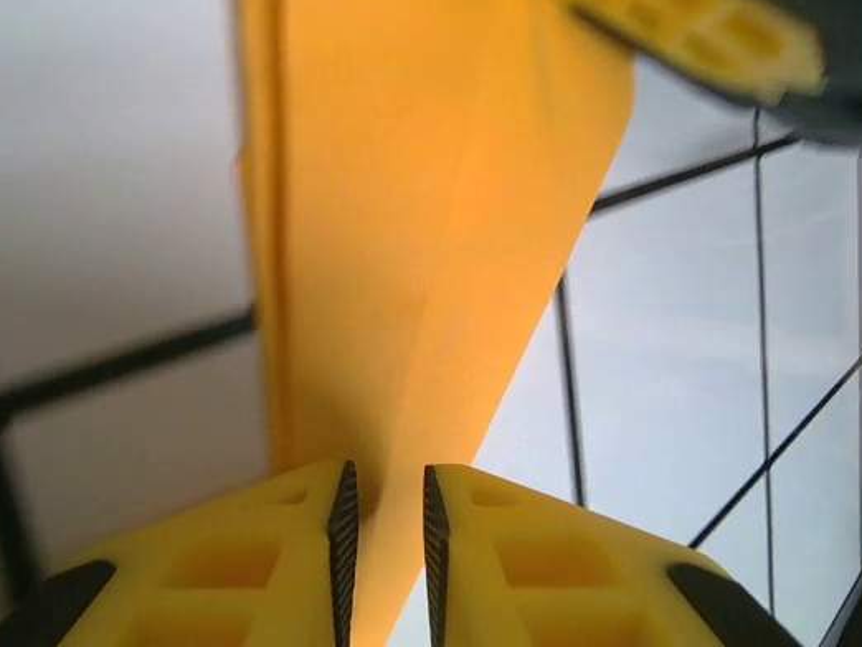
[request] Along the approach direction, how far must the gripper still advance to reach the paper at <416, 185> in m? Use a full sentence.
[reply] The axial distance from the jaws to the paper at <416, 185> is 0.029 meters.
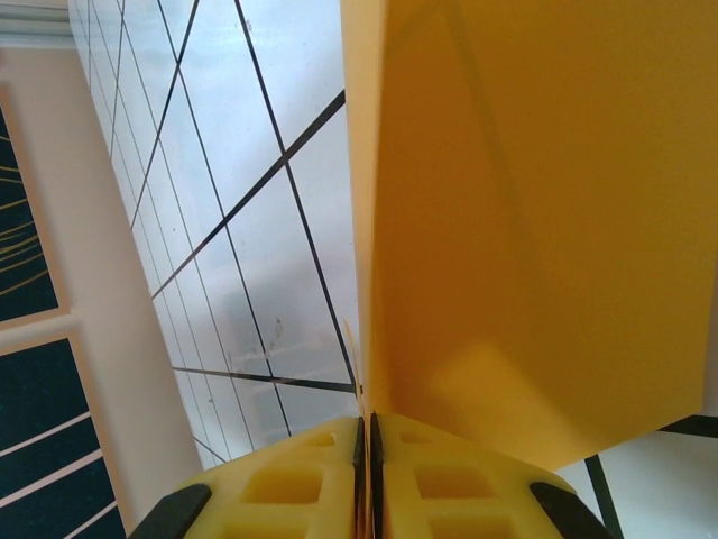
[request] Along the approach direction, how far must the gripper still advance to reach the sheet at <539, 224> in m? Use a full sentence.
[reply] The axial distance from the jaws to the sheet at <539, 224> is 0.021 meters.
